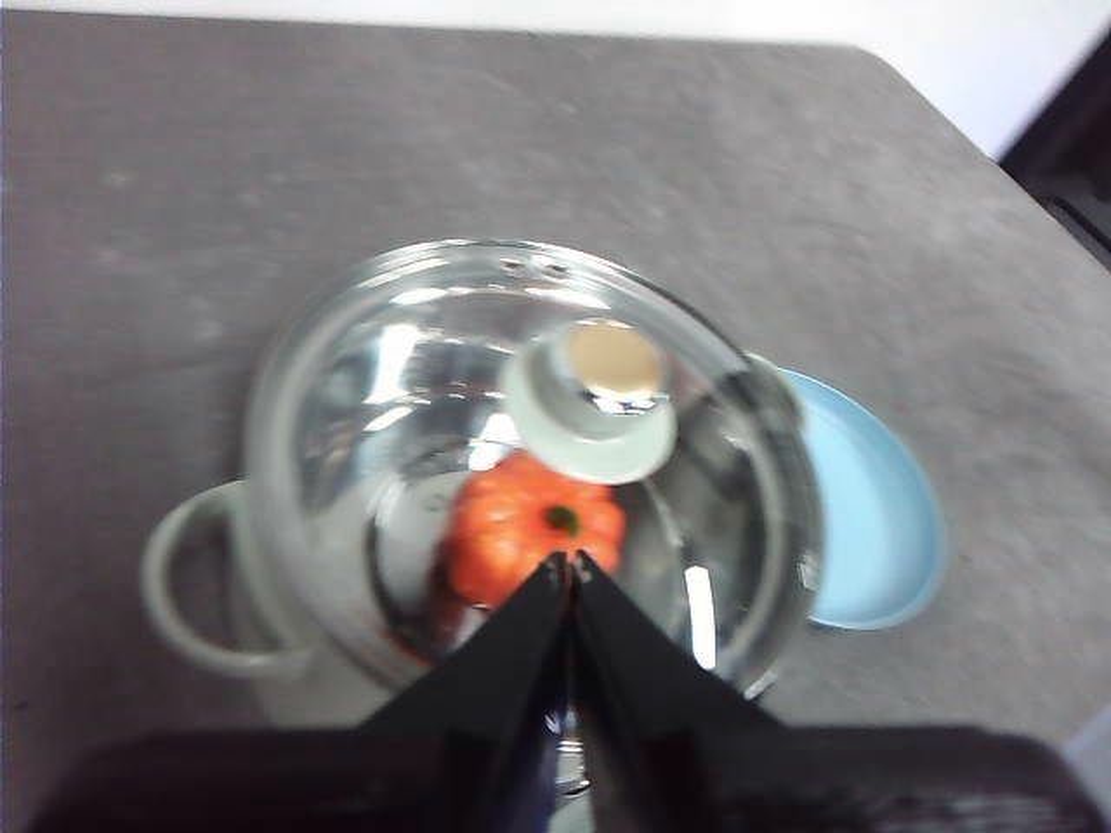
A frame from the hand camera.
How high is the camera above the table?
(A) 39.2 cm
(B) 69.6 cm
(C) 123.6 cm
(A) 39.2 cm
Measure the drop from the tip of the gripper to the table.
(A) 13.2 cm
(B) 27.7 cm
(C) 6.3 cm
(B) 27.7 cm
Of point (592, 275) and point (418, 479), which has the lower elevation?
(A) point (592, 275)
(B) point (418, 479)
(B) point (418, 479)
